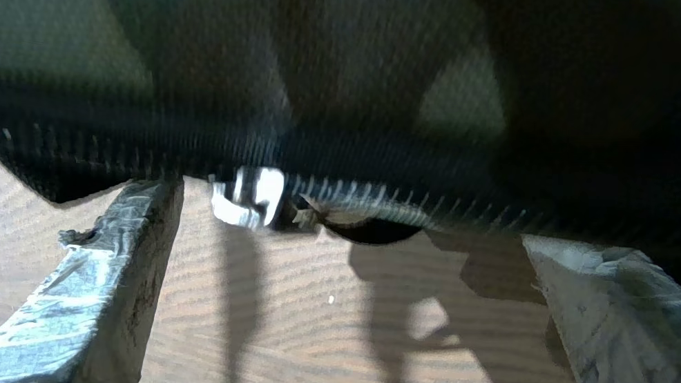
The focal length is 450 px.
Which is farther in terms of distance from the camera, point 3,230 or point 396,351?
point 3,230

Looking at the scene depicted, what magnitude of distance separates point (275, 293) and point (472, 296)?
0.348 ft

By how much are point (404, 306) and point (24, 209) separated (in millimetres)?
260

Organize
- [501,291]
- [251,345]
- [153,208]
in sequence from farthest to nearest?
1. [251,345]
2. [501,291]
3. [153,208]

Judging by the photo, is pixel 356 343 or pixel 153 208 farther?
pixel 356 343

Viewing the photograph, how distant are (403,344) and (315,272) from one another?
61 mm

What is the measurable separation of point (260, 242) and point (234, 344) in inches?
2.84

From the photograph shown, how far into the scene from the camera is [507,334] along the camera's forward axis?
22.4cm

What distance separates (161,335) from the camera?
0.932 feet

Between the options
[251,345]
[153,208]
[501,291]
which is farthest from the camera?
[251,345]

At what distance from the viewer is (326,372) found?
0.257 meters

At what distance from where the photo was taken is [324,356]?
25.5cm

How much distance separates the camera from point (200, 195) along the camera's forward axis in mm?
252

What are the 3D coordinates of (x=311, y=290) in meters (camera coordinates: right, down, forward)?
(-0.017, 0.055, 0.247)

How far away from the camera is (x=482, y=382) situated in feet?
0.766

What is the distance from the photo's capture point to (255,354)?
0.267 metres

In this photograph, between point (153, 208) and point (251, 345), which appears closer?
point (153, 208)

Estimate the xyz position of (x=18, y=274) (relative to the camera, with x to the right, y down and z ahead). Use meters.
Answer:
(-0.235, 0.060, 0.307)

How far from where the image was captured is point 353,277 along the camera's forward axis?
23.8cm

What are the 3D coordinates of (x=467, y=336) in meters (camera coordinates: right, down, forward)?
(0.064, 0.074, 0.230)

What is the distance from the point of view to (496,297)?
22.1 cm

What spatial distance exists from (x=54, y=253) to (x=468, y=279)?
0.268 m
